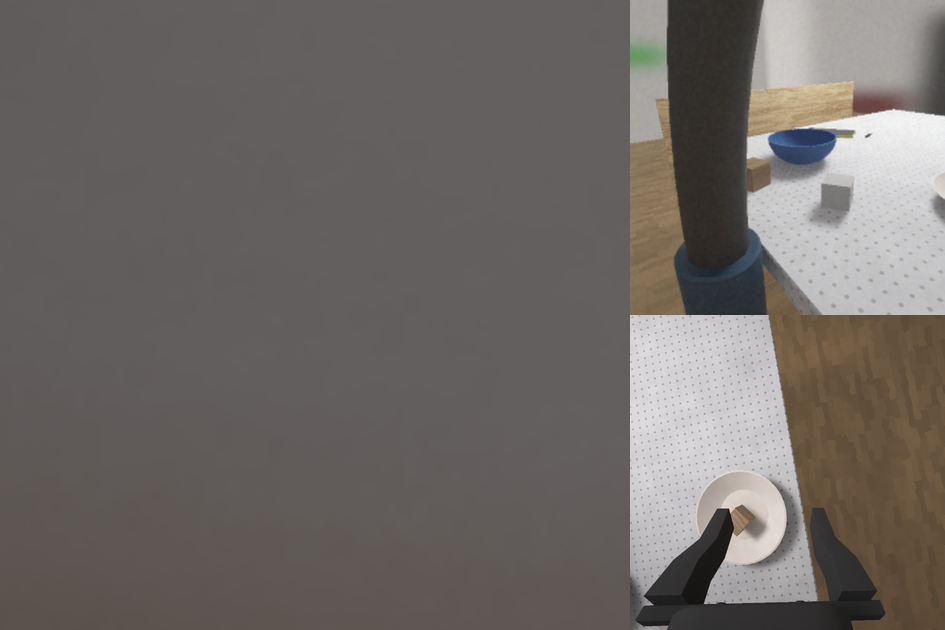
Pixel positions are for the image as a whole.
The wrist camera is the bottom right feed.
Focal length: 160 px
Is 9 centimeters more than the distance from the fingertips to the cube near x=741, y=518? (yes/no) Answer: no
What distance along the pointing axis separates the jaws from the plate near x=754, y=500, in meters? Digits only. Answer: 0.137
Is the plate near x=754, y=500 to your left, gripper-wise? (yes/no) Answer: yes
